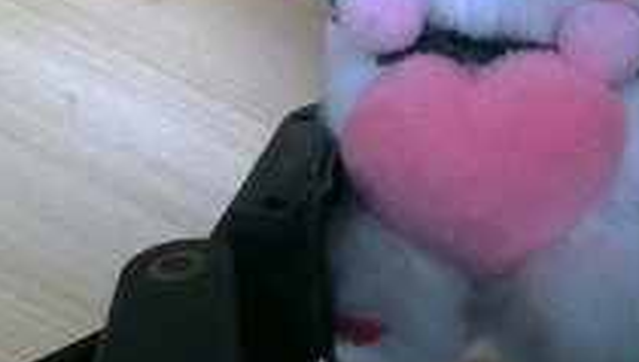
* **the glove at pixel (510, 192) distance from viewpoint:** No glove in view.
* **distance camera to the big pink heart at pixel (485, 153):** 2.5 inches.
